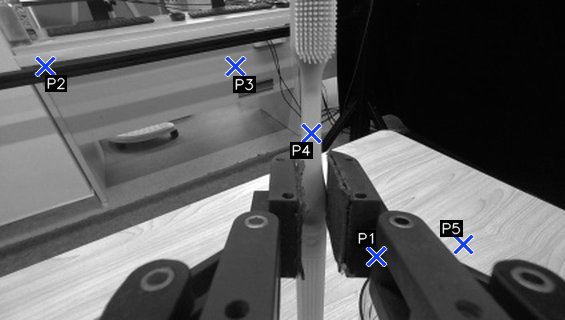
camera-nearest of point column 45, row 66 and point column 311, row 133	Point column 311, row 133.
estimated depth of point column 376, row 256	7.6 cm.
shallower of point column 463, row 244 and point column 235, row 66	Point column 463, row 244.
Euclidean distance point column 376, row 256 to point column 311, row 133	4.2 cm.
